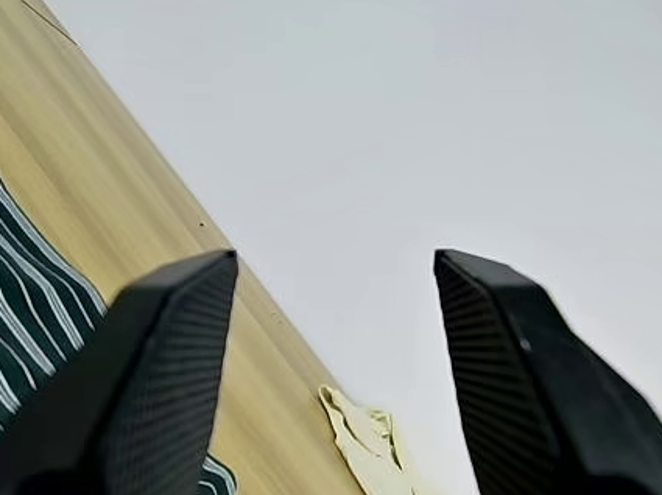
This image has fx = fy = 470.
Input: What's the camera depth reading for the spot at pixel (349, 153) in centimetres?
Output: Roughly 65.6 centimeters
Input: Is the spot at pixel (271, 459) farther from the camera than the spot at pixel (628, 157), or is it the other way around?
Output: The spot at pixel (628, 157)
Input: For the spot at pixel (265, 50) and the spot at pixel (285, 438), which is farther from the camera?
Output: The spot at pixel (265, 50)
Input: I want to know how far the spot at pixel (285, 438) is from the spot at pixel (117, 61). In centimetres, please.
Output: Roughly 55.4 centimeters
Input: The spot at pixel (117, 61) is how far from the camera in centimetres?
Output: Roughly 64.7 centimeters
